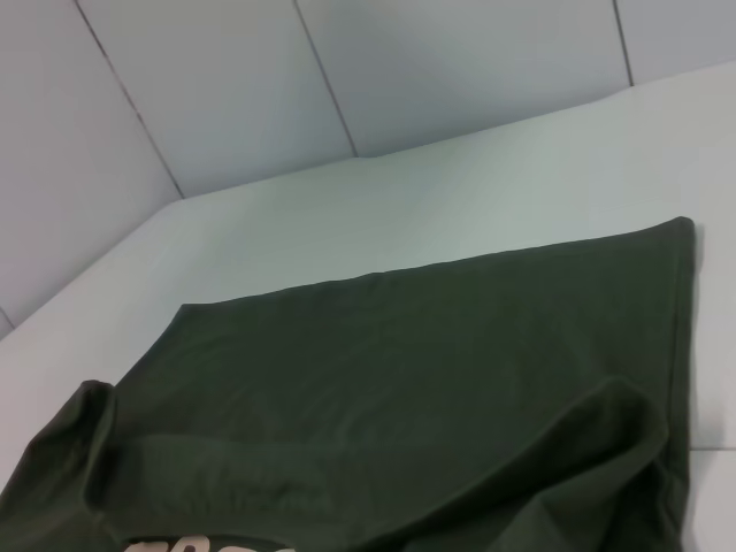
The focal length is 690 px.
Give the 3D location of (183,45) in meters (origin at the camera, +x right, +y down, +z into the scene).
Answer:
(-0.285, -0.348, 1.048)

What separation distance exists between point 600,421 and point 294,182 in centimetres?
77.1

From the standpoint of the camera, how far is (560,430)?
1.167 feet

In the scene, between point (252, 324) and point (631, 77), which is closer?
point (252, 324)

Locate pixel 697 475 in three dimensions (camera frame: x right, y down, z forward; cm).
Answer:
(15.9, 9.7, 34.7)

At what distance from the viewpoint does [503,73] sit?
2.868 ft

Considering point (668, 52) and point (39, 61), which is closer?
point (668, 52)

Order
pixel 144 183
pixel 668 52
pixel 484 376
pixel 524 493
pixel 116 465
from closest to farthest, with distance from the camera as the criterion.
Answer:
pixel 524 493 < pixel 484 376 < pixel 116 465 < pixel 668 52 < pixel 144 183

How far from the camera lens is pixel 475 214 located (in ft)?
2.338

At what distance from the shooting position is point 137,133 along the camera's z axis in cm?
118.2

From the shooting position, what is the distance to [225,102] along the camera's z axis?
1.080m

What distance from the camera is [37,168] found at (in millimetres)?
1033

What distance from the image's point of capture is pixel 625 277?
51.3 centimetres

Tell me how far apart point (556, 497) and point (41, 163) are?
0.955 m

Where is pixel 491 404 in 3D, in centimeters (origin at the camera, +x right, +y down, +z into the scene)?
(7.5, 8.1, 44.9)

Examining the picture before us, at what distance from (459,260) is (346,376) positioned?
166 millimetres

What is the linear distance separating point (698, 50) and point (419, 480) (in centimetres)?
61.8

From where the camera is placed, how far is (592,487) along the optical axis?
33.2 centimetres

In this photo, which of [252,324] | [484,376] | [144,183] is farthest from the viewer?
[144,183]

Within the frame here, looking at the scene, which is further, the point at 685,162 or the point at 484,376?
the point at 685,162

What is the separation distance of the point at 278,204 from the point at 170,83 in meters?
0.289

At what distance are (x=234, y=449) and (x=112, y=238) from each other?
72.6 cm

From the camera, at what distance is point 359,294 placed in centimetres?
65.7
